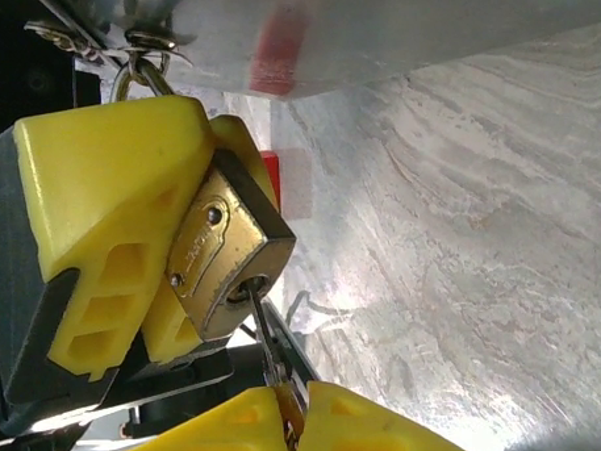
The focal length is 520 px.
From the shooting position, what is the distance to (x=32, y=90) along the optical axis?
162mm

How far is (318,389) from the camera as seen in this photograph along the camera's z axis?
88mm

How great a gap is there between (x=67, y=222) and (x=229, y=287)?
1.23 inches

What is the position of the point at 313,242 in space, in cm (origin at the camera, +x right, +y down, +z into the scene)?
(0.9, 1.2, 37.0)

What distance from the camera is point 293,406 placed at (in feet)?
0.27

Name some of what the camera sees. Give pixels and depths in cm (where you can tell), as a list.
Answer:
- key (263, 320)
- brass padlock (224, 247): 9.4 cm

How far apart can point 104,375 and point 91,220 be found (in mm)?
46

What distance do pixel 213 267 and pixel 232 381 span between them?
388 mm

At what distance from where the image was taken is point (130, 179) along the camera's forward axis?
92 millimetres

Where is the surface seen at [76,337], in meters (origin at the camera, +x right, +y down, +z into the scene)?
(-0.047, 0.024, 0.107)

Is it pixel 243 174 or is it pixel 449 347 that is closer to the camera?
pixel 243 174

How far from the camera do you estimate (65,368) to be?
109 mm

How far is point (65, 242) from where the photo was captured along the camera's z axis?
9.0cm

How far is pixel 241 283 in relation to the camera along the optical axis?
3.79 inches

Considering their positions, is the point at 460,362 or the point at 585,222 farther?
the point at 460,362

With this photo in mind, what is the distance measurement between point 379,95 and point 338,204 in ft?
0.29

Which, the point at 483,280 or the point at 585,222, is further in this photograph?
the point at 483,280

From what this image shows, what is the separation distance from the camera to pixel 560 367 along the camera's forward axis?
5.87 inches
